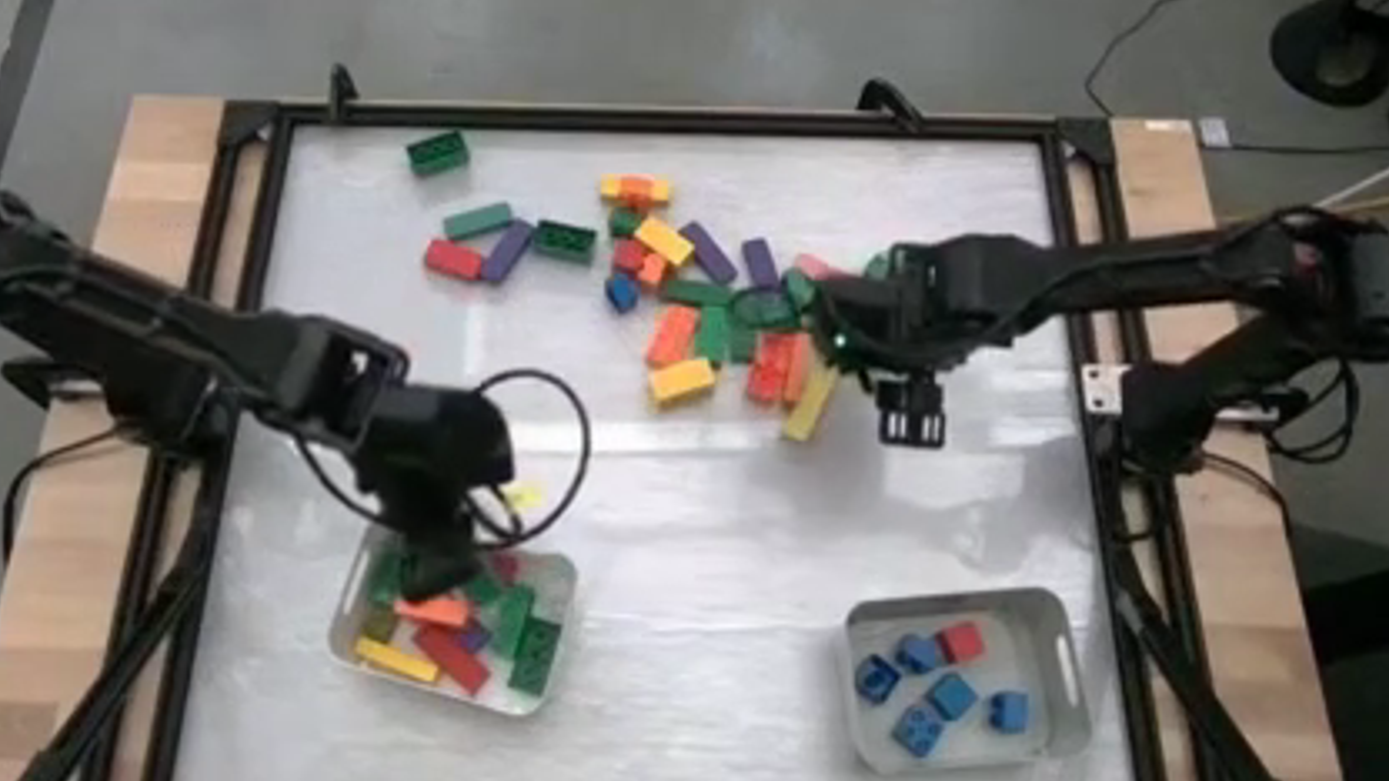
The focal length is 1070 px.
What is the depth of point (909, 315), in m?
0.801
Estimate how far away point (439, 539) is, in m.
0.782
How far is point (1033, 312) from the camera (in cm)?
75.0
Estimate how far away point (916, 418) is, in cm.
91.6
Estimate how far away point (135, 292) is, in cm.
68.1
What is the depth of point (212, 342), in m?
0.691
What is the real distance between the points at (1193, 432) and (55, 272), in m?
0.875
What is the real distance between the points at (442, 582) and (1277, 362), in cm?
62.7
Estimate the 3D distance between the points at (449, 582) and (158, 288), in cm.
28.4
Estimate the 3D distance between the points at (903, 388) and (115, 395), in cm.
67.4
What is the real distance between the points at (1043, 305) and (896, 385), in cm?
22.2
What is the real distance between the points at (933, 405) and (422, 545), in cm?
44.4
